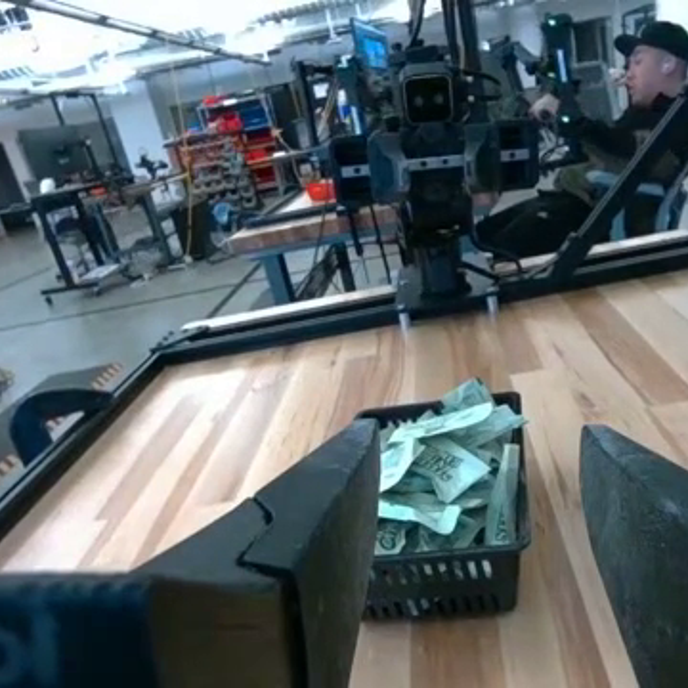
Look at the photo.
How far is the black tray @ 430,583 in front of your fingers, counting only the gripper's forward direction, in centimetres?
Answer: 14.7
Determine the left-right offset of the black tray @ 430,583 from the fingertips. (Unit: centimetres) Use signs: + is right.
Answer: -1.2
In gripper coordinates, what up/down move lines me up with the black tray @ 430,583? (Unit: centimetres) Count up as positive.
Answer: -15.4
